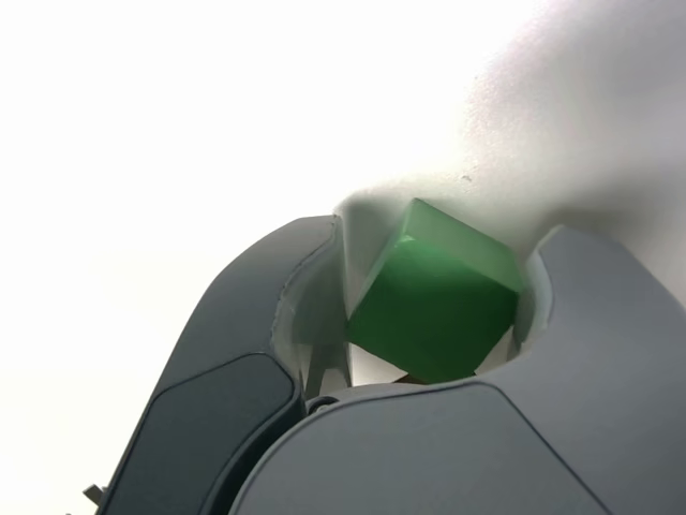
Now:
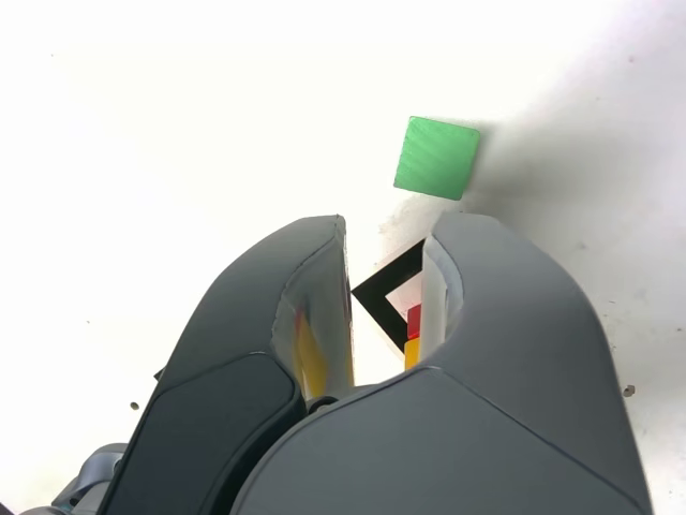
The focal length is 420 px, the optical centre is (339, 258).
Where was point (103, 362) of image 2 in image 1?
[28, 472]
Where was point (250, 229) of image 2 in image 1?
[153, 350]
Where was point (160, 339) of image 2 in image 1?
[81, 458]
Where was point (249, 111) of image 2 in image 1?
[116, 197]
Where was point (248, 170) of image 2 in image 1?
[134, 276]
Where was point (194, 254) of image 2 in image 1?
[95, 373]
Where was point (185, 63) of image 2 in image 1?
[18, 130]
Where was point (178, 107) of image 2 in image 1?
[26, 191]
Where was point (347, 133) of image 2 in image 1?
[261, 232]
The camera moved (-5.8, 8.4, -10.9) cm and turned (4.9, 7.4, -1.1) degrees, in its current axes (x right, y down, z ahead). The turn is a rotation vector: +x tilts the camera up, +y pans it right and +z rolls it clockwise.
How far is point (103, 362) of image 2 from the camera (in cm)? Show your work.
In image 1: (28, 472)
Lens distortion: small
Without the rotation = (28, 472) rotated by (-4.9, -7.4, 1.1) degrees = (-91, 541)
Disparity in x = -91 - 103 = -194 px
Pixels from centre = -91 - 339 = -430 px
Depth = (focal length * move right - pixels from centre * move ahead) / disparity = (420 * (-5.8) - (-430) * (-10.9)) / (-194) = (-2436 - 4687) / (-194) = -7123 / (-194) = 36.7 cm
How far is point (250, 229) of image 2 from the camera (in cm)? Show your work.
In image 1: (153, 350)
Lens distortion: small
Without the rotation = (153, 350) rotated by (-4.9, -7.4, 1.1) degrees = (76, 392)
Disparity in x = 76 - 250 = -174 px
Pixels from centre = 76 - 339 = -263 px
Depth = (focal length * move right - pixels from centre * move ahead) / disparity = (420 * (-5.8) - (-263) * (-10.9)) / (-174) = (-2436 - 2866.7) / (-174) = -5302.7 / (-174) = 30.5 cm
